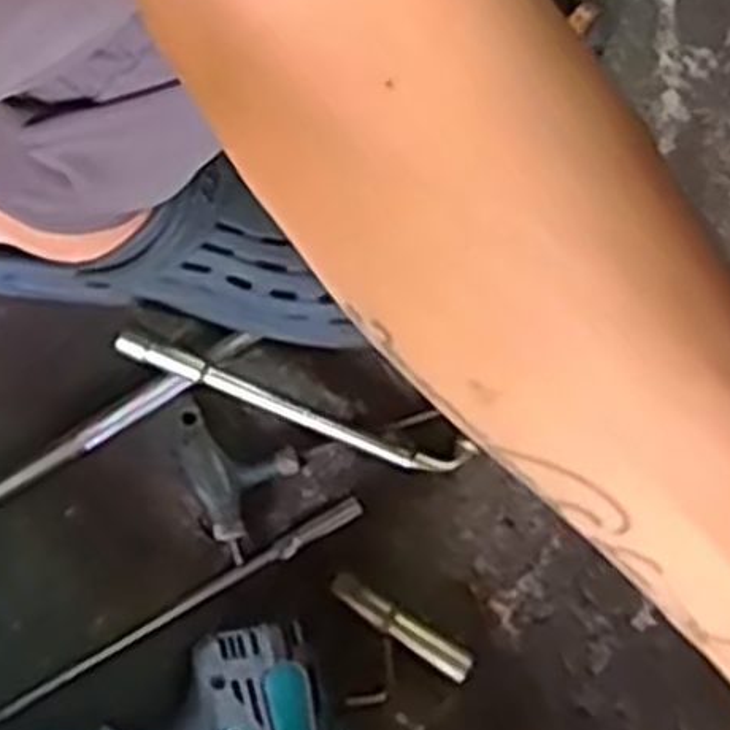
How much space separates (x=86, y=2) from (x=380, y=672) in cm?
35.1

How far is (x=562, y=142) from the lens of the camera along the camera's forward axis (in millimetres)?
268

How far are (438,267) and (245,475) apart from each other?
34.4cm

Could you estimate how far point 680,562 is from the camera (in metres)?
0.280

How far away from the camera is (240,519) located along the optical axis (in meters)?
0.602

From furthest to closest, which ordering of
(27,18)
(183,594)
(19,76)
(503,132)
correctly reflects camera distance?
(183,594) → (19,76) → (27,18) → (503,132)

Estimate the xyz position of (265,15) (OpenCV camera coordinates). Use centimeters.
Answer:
(-2.2, -8.0, 26.7)

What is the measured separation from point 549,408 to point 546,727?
367 millimetres

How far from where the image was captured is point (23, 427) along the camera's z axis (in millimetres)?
612

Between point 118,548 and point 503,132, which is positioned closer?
point 503,132

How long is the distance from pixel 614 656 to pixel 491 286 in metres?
0.385

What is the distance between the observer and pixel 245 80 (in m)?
0.281

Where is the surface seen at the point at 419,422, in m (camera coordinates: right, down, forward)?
(0.028, 0.030, 0.627)

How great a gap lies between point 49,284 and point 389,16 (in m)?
0.381

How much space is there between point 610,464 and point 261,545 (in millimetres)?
352

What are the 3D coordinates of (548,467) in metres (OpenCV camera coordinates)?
(0.043, 0.024, 0.287)

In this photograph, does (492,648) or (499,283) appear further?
(492,648)

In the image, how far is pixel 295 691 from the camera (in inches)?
20.97

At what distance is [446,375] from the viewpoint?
290 millimetres

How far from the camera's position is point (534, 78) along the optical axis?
268 millimetres

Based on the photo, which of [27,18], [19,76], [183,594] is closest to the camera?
[27,18]

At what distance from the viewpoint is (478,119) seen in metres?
0.267

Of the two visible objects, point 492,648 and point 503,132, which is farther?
point 492,648
